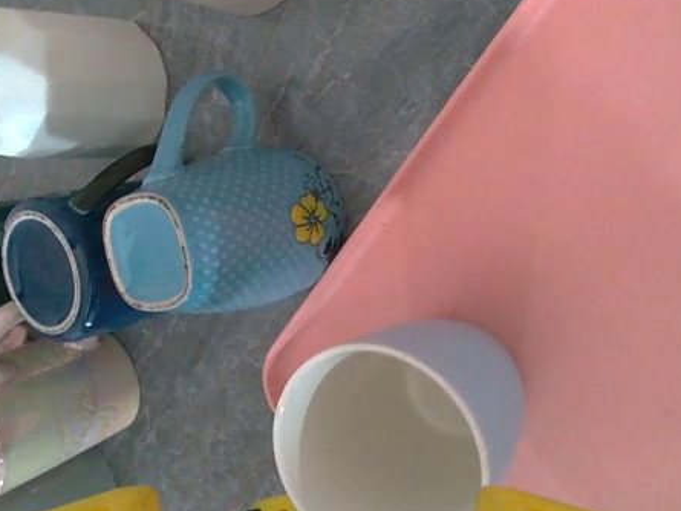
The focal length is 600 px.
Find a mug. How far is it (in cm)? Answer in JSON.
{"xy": [236, 230], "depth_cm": 25.5}
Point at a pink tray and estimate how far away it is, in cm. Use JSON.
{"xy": [593, 207], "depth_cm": 25.1}
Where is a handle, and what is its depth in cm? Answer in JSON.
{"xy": [167, 164], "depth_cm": 26.1}
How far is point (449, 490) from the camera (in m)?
0.24
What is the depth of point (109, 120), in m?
0.34
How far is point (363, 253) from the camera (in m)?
0.31
